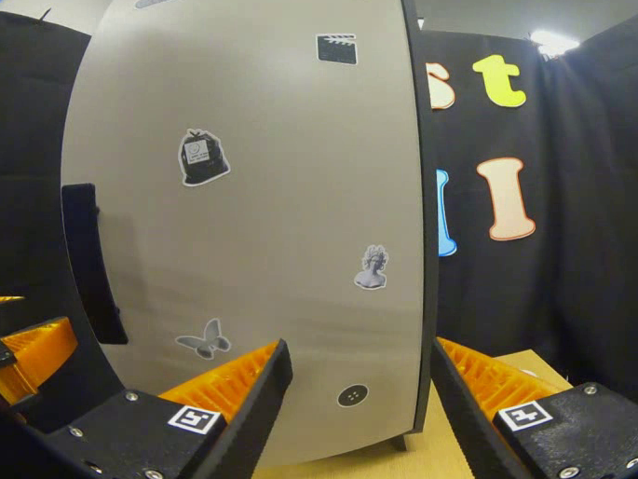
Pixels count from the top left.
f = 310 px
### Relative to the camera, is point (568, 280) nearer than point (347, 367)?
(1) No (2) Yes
1

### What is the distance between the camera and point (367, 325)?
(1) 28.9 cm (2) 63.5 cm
1

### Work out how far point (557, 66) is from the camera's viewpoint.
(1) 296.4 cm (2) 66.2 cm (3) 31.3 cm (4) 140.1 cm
2

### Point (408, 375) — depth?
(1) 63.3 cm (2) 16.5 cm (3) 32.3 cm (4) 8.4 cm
3

